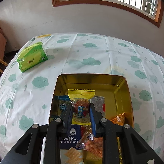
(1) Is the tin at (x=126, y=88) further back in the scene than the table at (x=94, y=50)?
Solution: no
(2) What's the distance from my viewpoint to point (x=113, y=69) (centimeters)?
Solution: Its depth is about 26.0 centimeters.
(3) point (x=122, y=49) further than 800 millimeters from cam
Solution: no
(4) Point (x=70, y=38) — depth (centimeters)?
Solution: Roughly 38.8 centimeters from the viewpoint.
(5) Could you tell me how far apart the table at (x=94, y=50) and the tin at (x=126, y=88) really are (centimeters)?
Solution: My estimate is 21.8 centimeters.
